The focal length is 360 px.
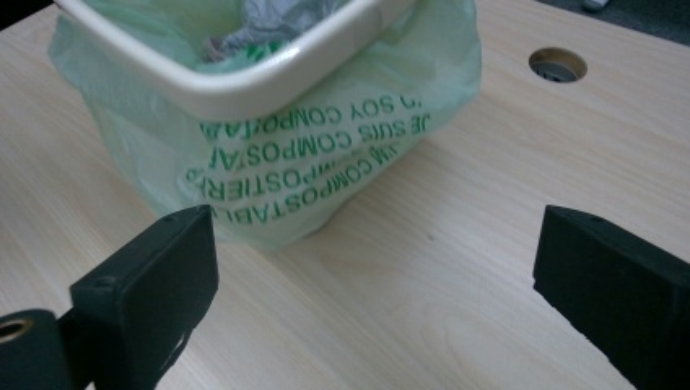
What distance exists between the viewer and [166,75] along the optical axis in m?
0.135

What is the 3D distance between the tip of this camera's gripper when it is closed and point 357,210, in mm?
149

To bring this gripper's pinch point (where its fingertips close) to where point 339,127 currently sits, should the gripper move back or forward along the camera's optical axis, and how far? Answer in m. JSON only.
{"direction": "forward", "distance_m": 0.046}

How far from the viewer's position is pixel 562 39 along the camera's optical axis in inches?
13.41

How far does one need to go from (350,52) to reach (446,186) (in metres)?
0.149

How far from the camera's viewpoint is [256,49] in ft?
0.491

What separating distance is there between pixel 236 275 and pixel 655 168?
0.313m

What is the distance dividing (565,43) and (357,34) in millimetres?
294

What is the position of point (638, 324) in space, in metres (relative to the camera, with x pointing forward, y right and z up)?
(0.066, 0.055, -0.024)

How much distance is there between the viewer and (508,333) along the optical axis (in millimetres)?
210

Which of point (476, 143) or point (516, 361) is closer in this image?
point (516, 361)

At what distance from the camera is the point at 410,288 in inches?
8.99

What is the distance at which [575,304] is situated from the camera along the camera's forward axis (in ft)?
0.265

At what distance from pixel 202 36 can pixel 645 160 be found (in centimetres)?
33.1

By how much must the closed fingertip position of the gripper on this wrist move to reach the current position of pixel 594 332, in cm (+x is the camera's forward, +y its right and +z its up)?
(-3.7, 4.5, -2.3)

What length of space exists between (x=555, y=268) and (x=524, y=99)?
0.261 metres

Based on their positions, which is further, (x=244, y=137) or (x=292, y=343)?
(x=292, y=343)

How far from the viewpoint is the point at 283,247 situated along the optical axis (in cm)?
24.9

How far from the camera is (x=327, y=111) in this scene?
0.154m

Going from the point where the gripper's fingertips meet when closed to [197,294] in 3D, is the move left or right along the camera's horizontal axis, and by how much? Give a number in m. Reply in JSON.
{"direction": "left", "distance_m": 0.042}

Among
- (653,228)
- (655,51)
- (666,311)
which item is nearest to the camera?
(666,311)

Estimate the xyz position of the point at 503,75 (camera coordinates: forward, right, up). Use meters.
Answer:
(0.321, 0.145, 0.109)

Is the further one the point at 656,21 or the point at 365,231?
the point at 656,21

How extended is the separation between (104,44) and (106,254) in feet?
0.551

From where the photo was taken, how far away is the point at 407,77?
171 millimetres

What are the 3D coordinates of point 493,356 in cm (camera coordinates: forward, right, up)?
(20.4, 8.7, -9.4)

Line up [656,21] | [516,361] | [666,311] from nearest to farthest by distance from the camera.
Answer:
[666,311], [516,361], [656,21]
